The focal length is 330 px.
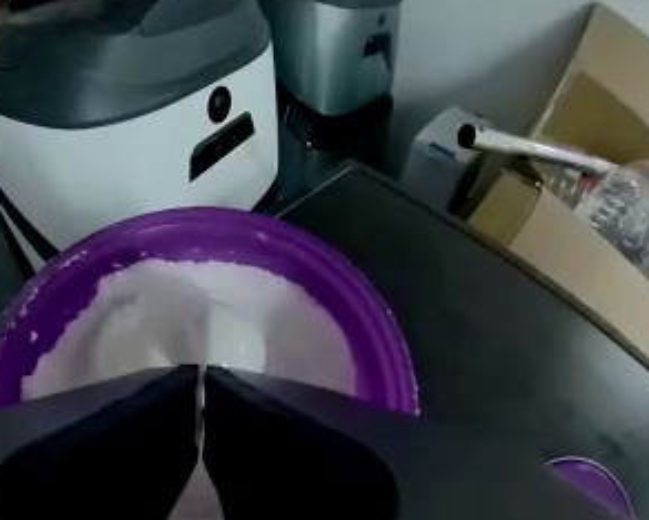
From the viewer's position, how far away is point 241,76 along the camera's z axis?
431 mm

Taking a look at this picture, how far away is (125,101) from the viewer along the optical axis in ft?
0.93

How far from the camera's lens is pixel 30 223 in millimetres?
374

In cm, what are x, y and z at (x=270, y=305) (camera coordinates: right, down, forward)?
(-2.5, 2.2, 16.2)

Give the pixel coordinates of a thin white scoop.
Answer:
[223,345]

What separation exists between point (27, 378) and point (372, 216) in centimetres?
38.1

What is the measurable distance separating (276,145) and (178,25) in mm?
352

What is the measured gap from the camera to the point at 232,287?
158 millimetres

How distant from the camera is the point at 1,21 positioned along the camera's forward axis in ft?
0.75

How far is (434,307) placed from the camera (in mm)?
356

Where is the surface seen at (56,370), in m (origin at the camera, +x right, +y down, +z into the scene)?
(-0.116, 0.056, 0.119)

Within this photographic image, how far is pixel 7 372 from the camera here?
0.10 metres

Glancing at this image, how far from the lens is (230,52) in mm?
388

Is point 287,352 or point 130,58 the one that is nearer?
point 287,352

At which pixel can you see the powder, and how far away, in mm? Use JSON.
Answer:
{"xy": [150, 307], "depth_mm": 143}

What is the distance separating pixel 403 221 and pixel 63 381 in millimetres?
386

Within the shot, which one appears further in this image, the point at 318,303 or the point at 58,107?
the point at 58,107

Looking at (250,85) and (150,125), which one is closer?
(150,125)

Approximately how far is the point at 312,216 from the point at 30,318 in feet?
1.07
